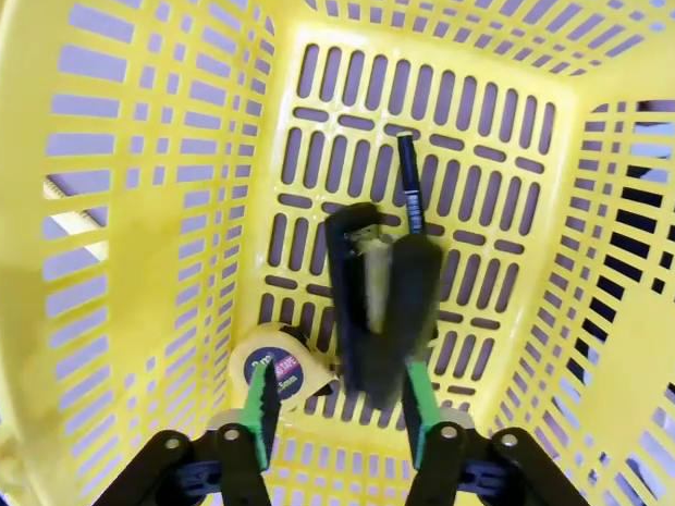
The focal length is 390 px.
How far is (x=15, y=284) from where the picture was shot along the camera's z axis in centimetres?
8.0

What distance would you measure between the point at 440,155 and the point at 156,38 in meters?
0.168

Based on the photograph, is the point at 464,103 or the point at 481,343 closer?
the point at 464,103

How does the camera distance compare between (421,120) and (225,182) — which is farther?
(421,120)

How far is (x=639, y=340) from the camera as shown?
0.139 meters

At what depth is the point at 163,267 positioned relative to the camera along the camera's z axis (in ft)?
0.514

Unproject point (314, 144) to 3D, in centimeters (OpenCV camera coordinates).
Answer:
(-1.4, -6.6, 23.2)

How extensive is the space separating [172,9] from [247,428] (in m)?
0.143

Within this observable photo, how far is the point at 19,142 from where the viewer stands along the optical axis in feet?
0.236

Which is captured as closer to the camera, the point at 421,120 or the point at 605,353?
the point at 605,353

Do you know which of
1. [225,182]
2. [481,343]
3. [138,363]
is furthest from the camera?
[481,343]

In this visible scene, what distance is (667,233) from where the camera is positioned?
5.17 inches

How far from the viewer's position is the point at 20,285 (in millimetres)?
82

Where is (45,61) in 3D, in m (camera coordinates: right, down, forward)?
(-0.073, -0.049, 0.071)

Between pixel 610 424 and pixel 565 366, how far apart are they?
5.1 centimetres

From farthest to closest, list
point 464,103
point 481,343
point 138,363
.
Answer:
point 481,343
point 464,103
point 138,363

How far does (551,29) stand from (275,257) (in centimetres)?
20.5

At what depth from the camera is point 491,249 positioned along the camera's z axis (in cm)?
23.6

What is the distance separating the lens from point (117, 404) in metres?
0.135

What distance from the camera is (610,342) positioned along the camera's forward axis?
0.521 feet

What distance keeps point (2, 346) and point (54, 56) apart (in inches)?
3.08

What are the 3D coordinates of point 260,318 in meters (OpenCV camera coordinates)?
(-0.051, 0.044, 0.260)

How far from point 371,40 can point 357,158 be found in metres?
0.073
